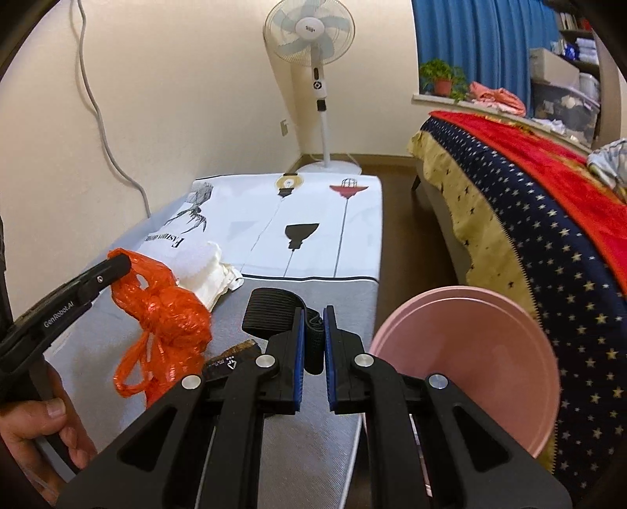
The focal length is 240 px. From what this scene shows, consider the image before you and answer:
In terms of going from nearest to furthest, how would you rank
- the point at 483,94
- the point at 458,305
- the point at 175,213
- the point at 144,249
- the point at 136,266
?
the point at 136,266 < the point at 458,305 < the point at 144,249 < the point at 175,213 < the point at 483,94

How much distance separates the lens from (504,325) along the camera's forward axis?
0.234 m

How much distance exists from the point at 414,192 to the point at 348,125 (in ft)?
1.933

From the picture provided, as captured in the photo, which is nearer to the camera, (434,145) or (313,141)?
(434,145)

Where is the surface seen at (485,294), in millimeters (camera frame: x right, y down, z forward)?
(222, 48, 249)

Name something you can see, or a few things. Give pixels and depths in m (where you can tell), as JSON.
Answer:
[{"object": "star-patterned bedspread", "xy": [549, 250]}, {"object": "red blanket", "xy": [528, 156]}, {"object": "white pedestal fan", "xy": [309, 35]}, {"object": "printed white-and-grey table cover", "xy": [313, 219], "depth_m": 0.404}]

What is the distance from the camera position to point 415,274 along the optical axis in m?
0.785

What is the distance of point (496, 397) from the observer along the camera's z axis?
0.235 m

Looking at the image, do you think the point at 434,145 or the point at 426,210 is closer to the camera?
the point at 434,145

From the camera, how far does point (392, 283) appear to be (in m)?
0.763

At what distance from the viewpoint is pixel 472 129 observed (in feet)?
1.573

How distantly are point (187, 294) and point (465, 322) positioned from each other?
13.21 inches

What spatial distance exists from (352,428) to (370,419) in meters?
0.141

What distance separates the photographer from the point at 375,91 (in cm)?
115.4

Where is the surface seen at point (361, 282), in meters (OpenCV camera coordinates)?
(0.057, 0.030, 0.283)

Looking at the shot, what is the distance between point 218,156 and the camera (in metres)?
0.690

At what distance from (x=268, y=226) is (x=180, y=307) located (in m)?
0.250

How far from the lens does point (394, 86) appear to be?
110.8 centimetres
